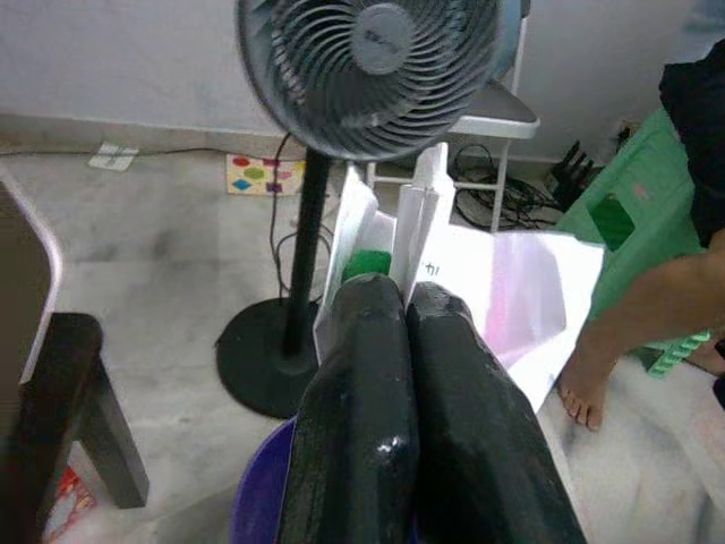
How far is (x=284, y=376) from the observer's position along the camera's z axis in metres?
0.898

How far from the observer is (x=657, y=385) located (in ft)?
3.757

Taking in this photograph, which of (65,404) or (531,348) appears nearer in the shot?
(531,348)

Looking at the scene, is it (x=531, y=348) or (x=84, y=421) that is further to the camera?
(x=84, y=421)

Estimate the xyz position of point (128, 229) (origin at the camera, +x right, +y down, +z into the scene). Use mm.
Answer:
(-566, -103, 1093)

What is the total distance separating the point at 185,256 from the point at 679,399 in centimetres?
124.5

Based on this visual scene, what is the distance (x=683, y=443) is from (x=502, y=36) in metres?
1.033

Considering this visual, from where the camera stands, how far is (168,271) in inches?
40.65

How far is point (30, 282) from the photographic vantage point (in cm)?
32.2

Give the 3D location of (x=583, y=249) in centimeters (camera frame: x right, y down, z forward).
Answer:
(5.9, -0.6, 12.4)

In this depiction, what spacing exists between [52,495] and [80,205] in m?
0.947

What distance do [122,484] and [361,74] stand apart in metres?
0.622

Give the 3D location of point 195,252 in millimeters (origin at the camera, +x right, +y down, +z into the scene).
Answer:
(-404, -49, 1090)

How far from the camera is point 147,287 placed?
98.8 cm

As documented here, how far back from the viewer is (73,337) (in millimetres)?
427

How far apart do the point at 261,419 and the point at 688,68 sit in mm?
1006

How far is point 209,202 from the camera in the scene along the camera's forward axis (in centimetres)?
122.0

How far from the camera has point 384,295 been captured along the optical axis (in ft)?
0.297

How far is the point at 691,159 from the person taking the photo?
81.5cm

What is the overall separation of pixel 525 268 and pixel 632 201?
1028mm

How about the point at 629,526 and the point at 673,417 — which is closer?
the point at 629,526

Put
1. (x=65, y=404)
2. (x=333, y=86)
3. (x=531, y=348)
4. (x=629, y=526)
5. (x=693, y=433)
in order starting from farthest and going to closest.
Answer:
(x=693, y=433) → (x=629, y=526) → (x=333, y=86) → (x=65, y=404) → (x=531, y=348)

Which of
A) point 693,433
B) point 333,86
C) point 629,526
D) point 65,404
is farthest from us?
point 693,433
